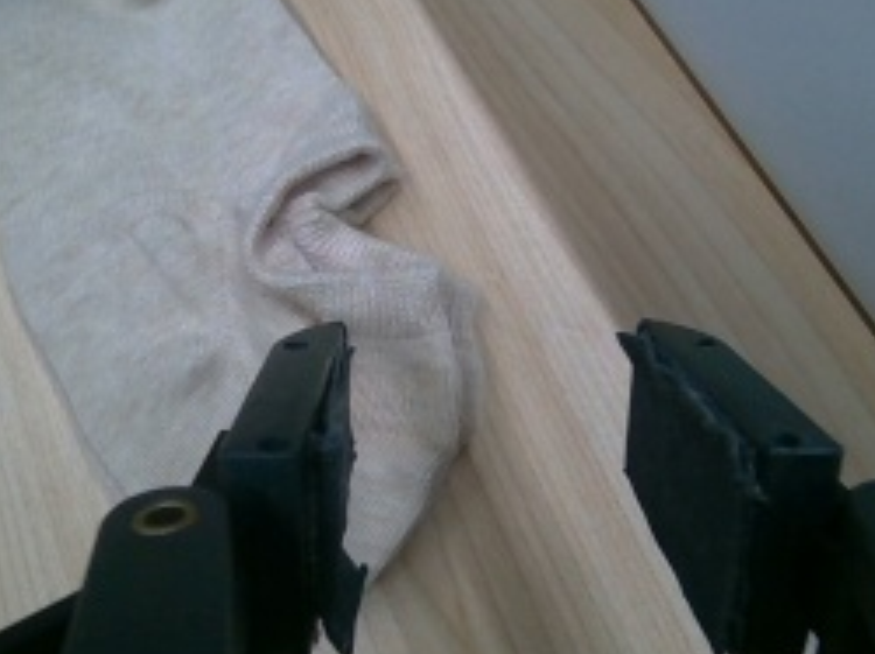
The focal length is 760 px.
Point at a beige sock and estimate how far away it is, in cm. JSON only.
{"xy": [183, 162], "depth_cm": 17.5}
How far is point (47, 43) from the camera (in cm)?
18.7
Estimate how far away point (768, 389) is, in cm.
8.0
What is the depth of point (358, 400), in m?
0.156
